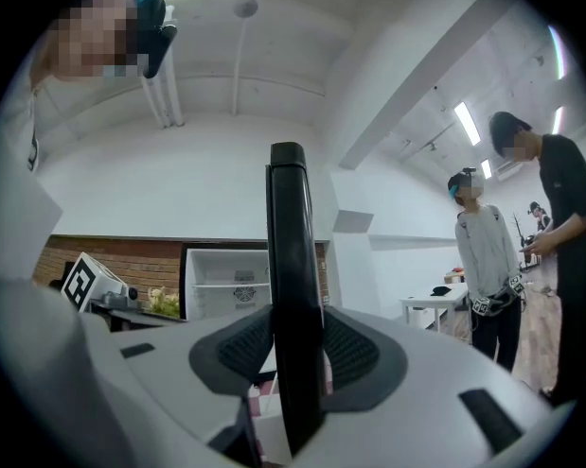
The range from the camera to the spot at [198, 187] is 1.09 meters.
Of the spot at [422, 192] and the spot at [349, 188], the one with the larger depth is the spot at [422, 192].
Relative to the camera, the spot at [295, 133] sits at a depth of 1.65 meters.
